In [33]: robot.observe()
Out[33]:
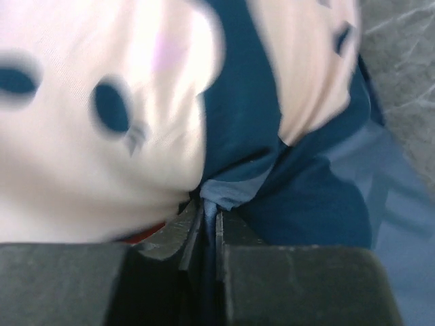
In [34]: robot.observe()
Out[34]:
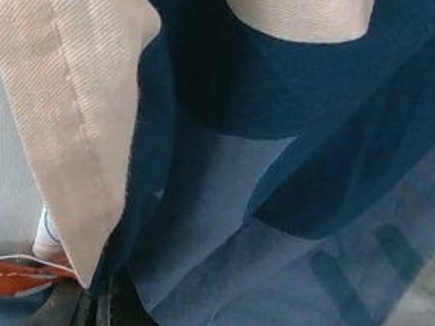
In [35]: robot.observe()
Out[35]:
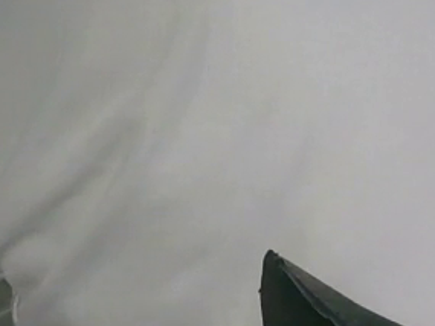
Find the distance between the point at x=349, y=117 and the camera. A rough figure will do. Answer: Somewhere near 21 cm.
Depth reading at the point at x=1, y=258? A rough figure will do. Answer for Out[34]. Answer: I'd estimate 13 cm.
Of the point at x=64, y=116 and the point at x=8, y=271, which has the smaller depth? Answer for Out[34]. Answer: Should be the point at x=64, y=116.
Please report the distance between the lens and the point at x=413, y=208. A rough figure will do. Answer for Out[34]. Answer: 19 cm, roughly.
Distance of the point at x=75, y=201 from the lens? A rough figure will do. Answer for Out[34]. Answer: 9 cm or so.
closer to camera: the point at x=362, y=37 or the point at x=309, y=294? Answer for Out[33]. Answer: Looks like the point at x=309, y=294.
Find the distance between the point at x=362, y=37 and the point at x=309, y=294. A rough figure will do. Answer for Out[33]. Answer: Looks like 28 cm.
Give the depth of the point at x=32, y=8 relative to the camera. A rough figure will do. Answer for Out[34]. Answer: About 8 cm.
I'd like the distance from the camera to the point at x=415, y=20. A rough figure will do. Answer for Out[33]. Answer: That's 20 cm.
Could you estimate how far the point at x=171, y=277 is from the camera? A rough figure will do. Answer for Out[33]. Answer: Somewhere near 5 cm.
